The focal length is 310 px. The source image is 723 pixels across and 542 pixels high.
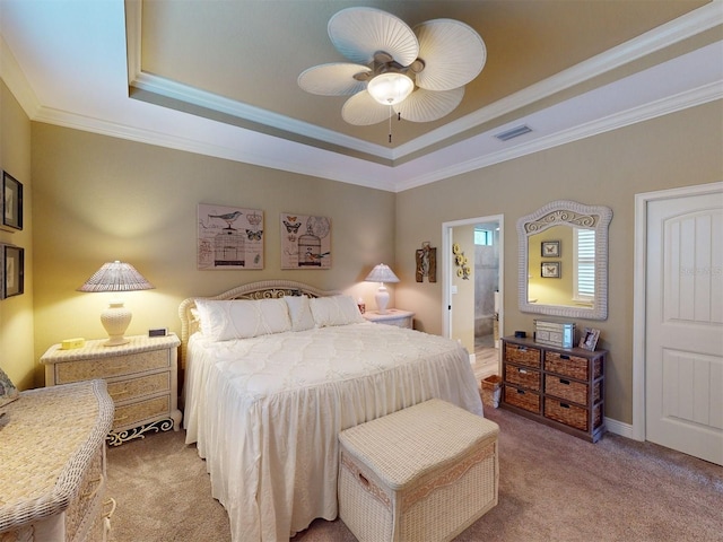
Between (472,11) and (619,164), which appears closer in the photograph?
(472,11)

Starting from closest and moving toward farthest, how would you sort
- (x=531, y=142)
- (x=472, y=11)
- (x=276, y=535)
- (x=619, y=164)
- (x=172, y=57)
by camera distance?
(x=276, y=535)
(x=472, y=11)
(x=172, y=57)
(x=619, y=164)
(x=531, y=142)

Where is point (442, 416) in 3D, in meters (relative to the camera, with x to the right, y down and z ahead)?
(0.50, 0.89, 1.92)

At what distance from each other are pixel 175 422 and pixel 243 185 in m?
2.43

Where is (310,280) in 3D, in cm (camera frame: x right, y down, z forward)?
(-66, 12, 402)

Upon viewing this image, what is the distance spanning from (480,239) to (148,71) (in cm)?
568

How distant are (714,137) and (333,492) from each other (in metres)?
3.52

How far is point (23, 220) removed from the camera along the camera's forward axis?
232 centimetres

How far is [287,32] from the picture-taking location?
2.01 m

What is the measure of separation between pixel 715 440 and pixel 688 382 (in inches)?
16.2

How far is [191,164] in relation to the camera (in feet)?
10.6

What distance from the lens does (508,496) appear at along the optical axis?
1972 mm

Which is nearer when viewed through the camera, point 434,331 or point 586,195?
point 586,195

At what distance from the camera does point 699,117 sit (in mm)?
2307

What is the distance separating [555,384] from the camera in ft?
9.18

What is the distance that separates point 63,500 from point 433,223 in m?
4.14

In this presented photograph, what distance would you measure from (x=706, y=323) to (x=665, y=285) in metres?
0.35

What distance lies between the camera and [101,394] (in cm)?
141

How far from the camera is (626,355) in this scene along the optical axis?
2666 millimetres

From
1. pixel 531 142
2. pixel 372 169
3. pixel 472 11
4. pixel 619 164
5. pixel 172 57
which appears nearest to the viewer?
pixel 472 11

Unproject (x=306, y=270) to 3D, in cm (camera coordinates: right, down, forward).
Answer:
(-70, -1, 399)

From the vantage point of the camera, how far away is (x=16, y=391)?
4.12 ft

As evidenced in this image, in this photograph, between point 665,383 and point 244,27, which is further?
point 665,383
